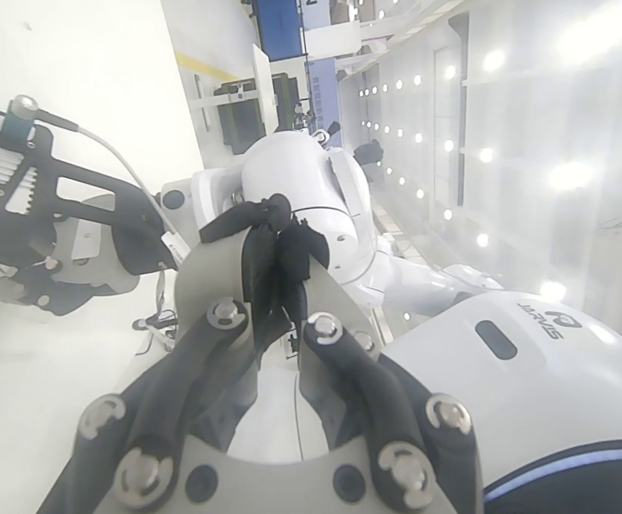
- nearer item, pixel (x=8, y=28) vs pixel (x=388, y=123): pixel (x=8, y=28)
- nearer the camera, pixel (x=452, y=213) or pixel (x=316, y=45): pixel (x=316, y=45)
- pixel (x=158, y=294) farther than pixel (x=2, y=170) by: 39 centimeters
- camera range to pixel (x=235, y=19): 414 centimeters
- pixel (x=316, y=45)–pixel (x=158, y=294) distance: 616 centimeters
